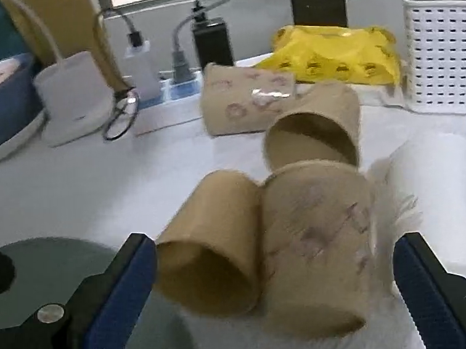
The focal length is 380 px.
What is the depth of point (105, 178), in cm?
34.2
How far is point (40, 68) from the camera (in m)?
0.439
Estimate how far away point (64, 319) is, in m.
0.069
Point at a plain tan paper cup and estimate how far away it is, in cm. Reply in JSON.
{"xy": [315, 203], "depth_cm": 19.3}
